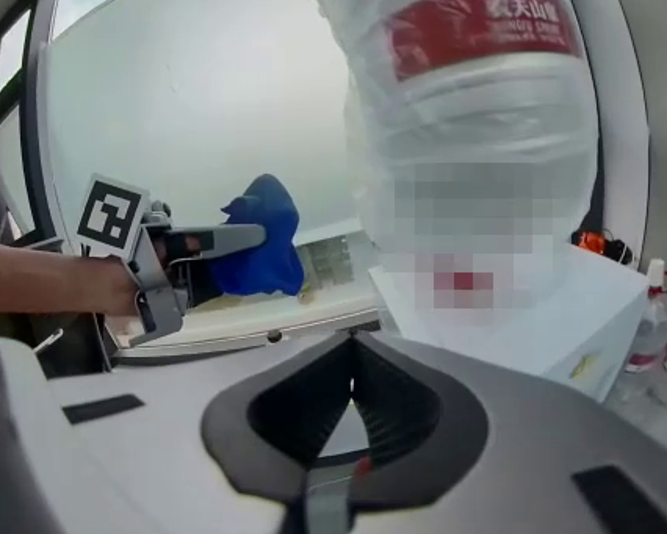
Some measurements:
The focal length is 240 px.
<question>How far off is the surface at (x=337, y=318) from whoever took this picture? I need it in millimeters. Number only.</question>
<answer>1089</answer>
<question>Going by depth from the camera, is the surface at (x=457, y=38) the nearer one relative to the surface at (x=570, y=194)?</question>
<answer>yes</answer>
<question>What's the depth to the surface at (x=531, y=176)? I need it in millimeters. Number only.</question>
<answer>123</answer>
<question>Which is at less depth: the surface at (x=340, y=249) or the surface at (x=393, y=101)?</question>
<answer>surface at (x=393, y=101)</answer>
<question>Next, the distance between the surface at (x=340, y=249) and the surface at (x=531, y=176). I need it in millimeters. Number only.</question>
<answer>1121</answer>
